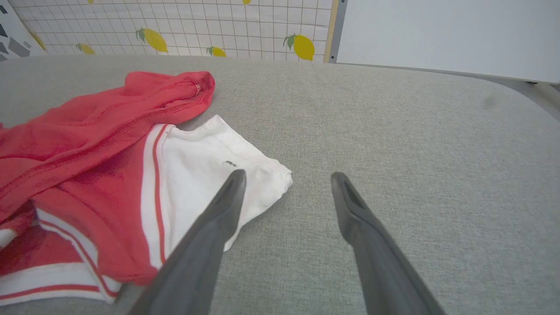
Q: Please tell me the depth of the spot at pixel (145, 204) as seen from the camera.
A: 6 inches.
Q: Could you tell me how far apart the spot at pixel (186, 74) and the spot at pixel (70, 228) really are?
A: 7 inches.
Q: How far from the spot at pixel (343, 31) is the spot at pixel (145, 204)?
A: 40 inches.
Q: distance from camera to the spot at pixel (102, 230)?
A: 5 inches.
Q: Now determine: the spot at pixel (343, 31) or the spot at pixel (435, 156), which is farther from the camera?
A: The spot at pixel (343, 31).
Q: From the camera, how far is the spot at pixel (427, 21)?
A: 33 inches.
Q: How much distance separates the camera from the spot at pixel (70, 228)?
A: 6 inches.
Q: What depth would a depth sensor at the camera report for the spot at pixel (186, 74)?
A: 10 inches.
